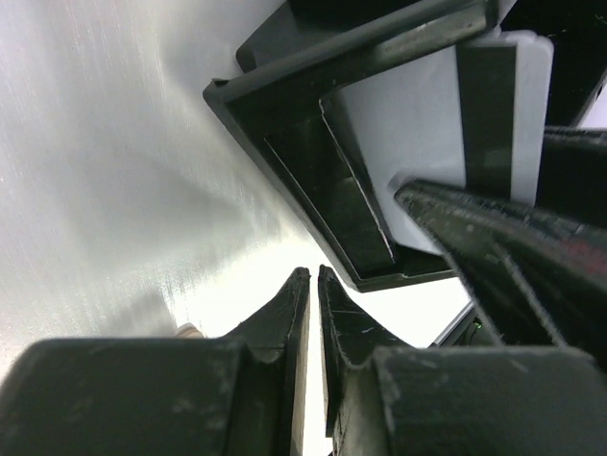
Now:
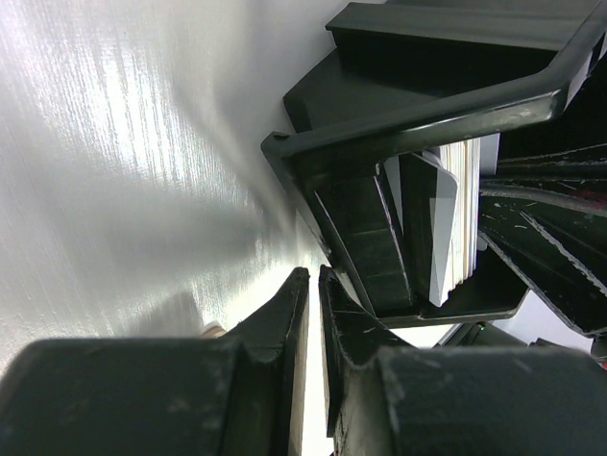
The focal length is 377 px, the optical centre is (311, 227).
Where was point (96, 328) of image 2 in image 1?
[64, 328]
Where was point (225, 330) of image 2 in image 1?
[201, 331]
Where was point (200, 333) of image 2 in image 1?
[174, 334]
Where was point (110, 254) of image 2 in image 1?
[73, 255]
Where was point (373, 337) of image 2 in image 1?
on the gripper
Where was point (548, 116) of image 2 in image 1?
moved
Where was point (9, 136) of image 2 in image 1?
out of view
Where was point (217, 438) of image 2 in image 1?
on the gripper
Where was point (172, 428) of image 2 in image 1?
on the gripper
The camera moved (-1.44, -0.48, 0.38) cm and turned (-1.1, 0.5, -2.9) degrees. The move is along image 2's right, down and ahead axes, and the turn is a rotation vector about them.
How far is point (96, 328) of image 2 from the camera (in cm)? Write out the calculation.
Same point in image 1: (64, 328)
Lens distortion: small
Without the rotation = (64, 328) rotated by (1.1, -0.5, 2.9) degrees = (56, 308)
Parallax in x = 56 - 96 = -40 px
Pixels from centre = 56 - 311 = -255 px
Depth = (focal length * move right - pixels from centre * move ahead) / parallax = (377 * (-1.44) - (-255) * 0.38) / (-40) = (-542.88 - (-96.9)) / (-40) = -445.98 / (-40) = 11.1 cm
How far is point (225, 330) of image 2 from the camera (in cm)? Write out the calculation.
Same point in image 1: (201, 331)
Lens distortion: small
Without the rotation = (201, 331) rotated by (1.1, -0.5, 2.9) degrees = (193, 318)
Parallax in x = 193 - 225 = -32 px
Pixels from centre = 193 - 311 = -118 px
Depth = (focal length * move right - pixels from centre * move ahead) / parallax = (377 * (-1.44) - (-118) * 0.38) / (-32) = (-542.88 - (-44.84)) / (-32) = -498.04 / (-32) = 15.6 cm
